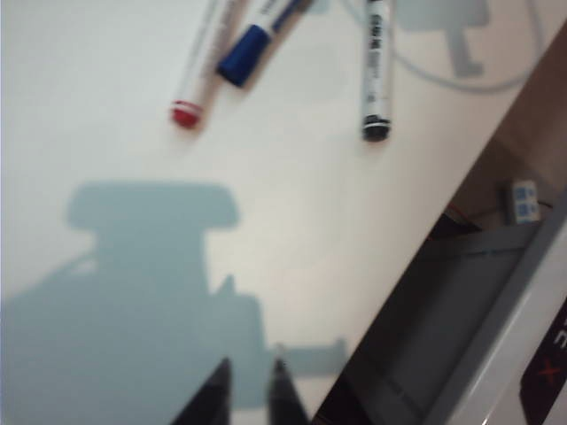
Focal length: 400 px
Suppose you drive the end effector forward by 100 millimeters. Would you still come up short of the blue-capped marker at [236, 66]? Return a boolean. True
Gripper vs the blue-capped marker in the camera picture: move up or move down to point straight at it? Up.
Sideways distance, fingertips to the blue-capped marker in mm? Left by 22 millimeters.
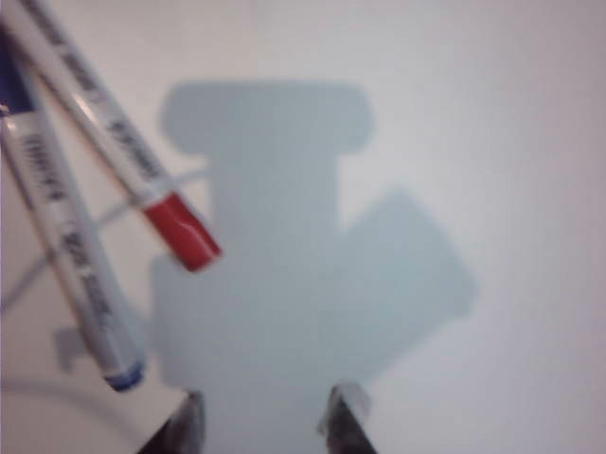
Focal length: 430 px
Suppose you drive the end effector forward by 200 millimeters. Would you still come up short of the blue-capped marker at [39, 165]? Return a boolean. False
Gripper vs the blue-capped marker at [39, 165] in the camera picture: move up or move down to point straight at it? Up.
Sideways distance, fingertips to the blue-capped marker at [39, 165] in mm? Left by 89 millimeters.
